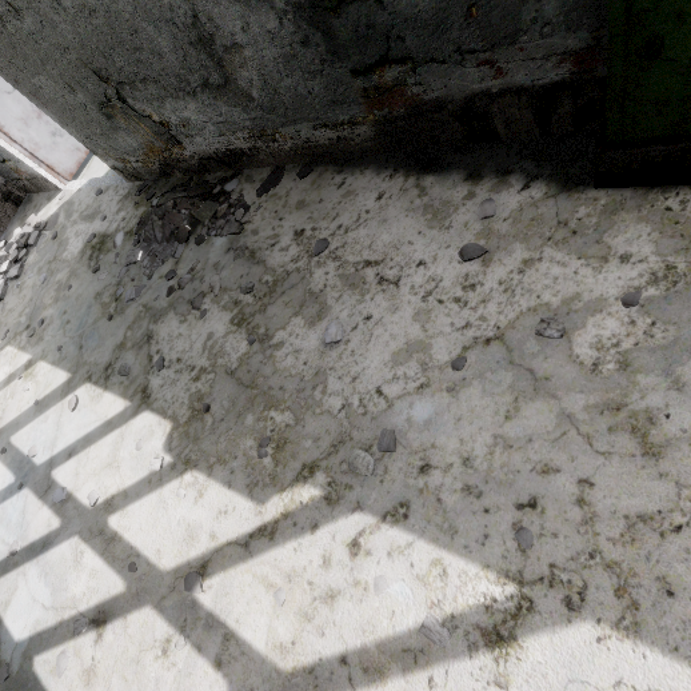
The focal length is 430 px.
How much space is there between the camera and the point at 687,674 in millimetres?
1772

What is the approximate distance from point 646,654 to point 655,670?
61 millimetres

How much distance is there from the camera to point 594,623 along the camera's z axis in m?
1.97

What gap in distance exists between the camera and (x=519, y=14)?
2675 mm

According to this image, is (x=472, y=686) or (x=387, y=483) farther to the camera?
(x=387, y=483)

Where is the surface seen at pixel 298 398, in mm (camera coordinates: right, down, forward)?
(-385, 431, 3363)

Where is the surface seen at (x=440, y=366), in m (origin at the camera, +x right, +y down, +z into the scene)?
(0.64, 0.15, 2.91)

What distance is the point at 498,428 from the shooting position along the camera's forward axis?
256cm

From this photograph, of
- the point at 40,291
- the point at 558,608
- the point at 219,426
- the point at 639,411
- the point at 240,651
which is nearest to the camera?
the point at 558,608

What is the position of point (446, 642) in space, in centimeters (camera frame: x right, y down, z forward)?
(53, 158, 218)

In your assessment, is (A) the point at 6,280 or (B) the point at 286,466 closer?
(B) the point at 286,466

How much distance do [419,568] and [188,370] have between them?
111 inches

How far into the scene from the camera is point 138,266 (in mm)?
5484

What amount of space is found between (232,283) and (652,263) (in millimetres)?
3446

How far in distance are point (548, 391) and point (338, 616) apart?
185cm

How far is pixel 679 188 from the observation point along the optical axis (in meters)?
2.70

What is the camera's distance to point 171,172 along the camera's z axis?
5919 mm

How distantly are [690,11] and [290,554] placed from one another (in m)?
3.49

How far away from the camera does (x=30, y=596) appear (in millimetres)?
3845

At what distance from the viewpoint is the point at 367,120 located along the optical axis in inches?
150

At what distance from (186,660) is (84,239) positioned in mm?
6205

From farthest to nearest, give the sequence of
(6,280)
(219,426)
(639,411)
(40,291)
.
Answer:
(6,280)
(40,291)
(219,426)
(639,411)

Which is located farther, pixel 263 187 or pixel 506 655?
pixel 263 187
